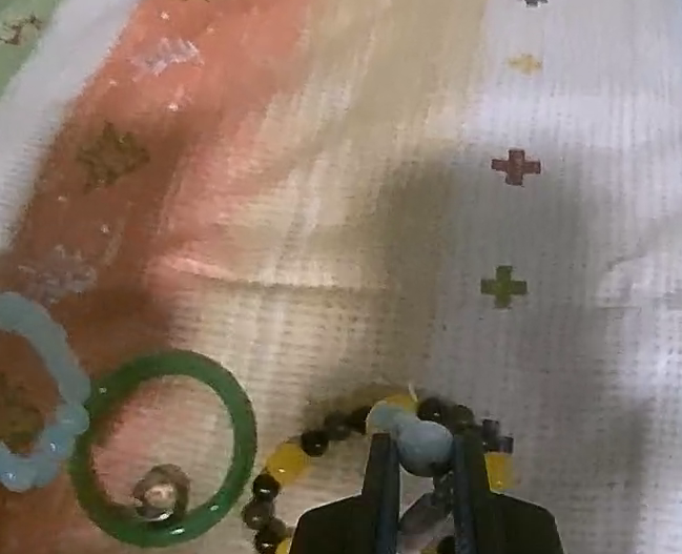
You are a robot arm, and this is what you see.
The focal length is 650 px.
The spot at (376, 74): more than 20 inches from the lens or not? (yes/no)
no
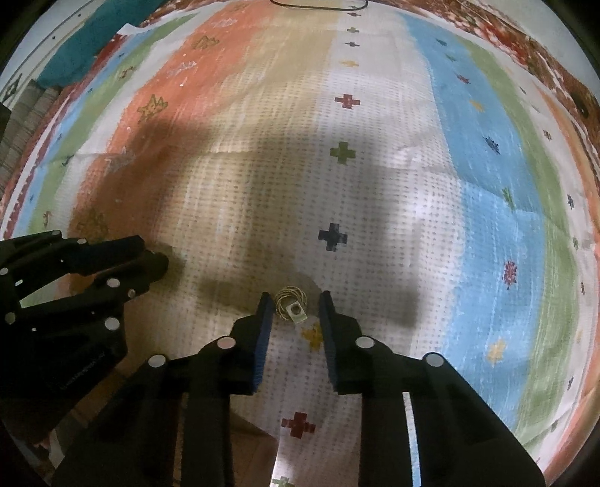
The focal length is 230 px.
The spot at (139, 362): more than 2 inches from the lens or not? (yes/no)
yes
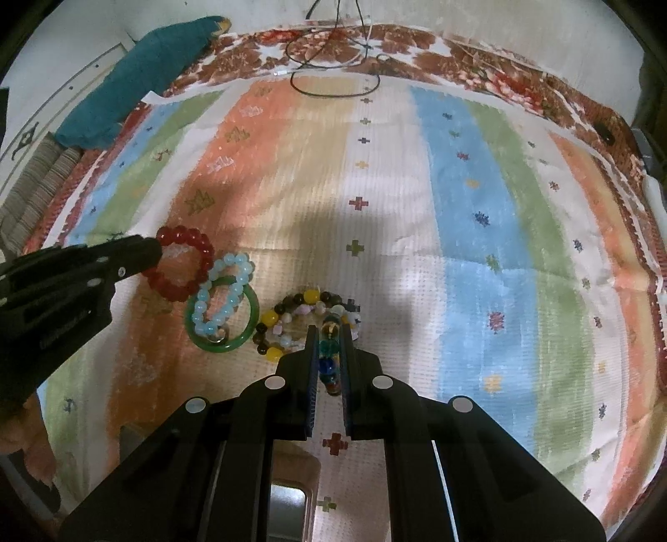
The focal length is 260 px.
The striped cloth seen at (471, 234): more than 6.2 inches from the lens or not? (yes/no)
yes
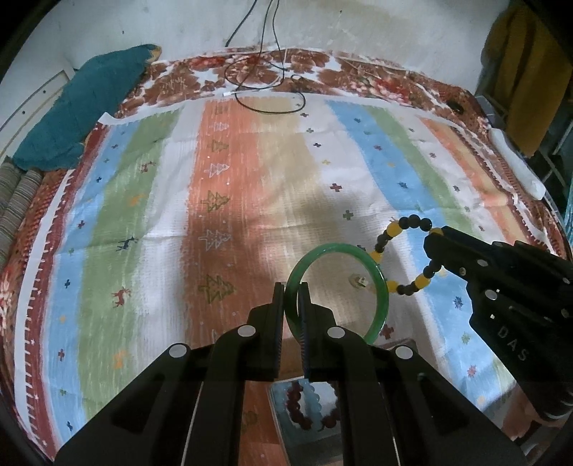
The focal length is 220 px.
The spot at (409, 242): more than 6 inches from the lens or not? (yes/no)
yes
